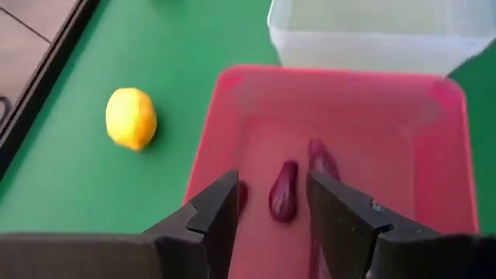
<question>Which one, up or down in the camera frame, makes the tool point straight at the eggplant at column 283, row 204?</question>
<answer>In the picture, down.</answer>
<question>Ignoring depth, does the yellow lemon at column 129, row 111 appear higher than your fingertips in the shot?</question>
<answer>Yes.</answer>
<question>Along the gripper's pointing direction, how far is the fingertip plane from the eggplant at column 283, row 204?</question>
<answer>3.4 inches.</answer>
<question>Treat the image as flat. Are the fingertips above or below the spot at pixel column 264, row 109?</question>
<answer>In the image, the fingertips are below the spot at pixel column 264, row 109.</answer>
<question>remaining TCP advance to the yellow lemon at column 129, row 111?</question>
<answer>5.9 inches more.</answer>
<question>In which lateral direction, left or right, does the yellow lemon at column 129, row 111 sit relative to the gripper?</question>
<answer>Pretty sure it's left.</answer>
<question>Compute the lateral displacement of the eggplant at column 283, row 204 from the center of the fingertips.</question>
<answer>Approximately 0.7 inches to the right.</answer>
